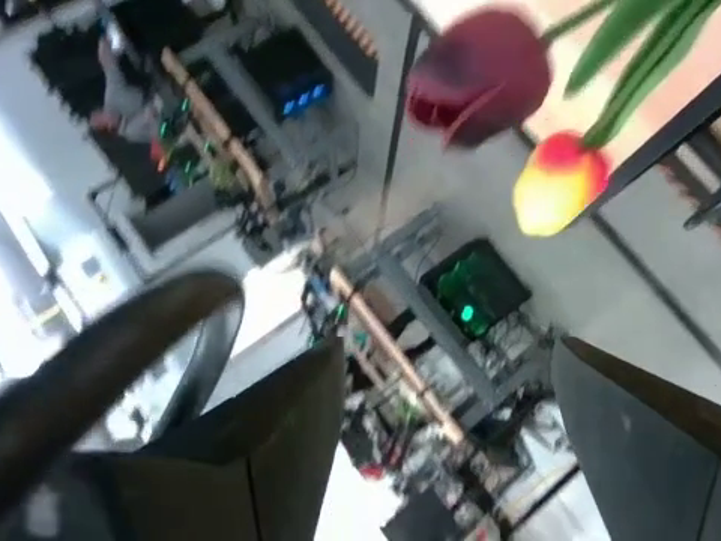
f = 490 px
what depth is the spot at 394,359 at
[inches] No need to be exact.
113 inches or so.
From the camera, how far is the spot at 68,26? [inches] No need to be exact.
About 152 inches from the camera.
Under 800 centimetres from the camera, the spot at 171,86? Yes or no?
yes
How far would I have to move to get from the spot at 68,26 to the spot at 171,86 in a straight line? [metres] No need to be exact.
~0.99 metres
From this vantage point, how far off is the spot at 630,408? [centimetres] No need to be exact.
The depth is 7 centimetres.
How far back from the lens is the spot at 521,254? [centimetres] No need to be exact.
It's about 261 centimetres away.
